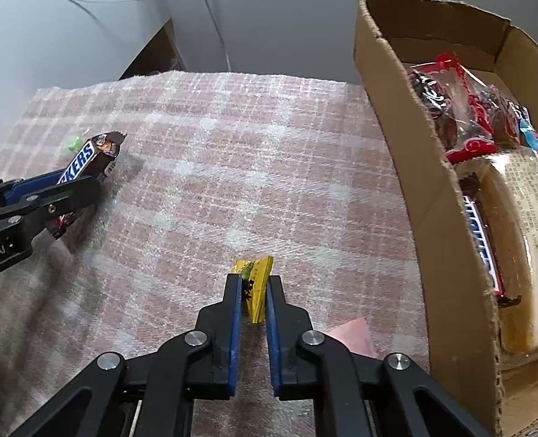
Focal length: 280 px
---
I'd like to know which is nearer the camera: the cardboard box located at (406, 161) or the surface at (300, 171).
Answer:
the cardboard box located at (406, 161)
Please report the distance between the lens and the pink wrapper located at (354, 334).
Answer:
~4.8 in
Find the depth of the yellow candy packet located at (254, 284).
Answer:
~4.6 in
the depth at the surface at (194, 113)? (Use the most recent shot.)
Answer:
~7.6 in
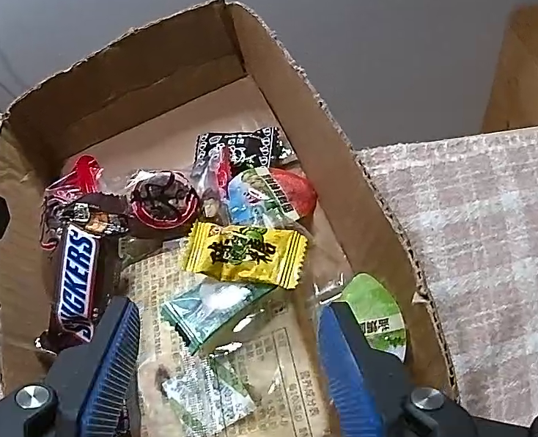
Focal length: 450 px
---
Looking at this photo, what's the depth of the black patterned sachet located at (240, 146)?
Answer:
~9.8 in
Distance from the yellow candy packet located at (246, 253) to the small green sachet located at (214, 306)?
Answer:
~1.0 in
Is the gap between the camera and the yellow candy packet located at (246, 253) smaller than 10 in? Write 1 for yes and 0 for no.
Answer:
1
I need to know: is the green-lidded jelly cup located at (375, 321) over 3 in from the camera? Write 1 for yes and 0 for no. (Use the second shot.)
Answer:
1
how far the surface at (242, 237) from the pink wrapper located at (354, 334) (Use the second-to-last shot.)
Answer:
~3.1 in
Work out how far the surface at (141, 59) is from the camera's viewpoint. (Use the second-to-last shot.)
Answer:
~23.7 in
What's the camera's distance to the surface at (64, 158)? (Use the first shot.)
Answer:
~7.7 in
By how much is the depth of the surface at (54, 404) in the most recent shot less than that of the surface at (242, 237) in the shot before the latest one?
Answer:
3.1 in
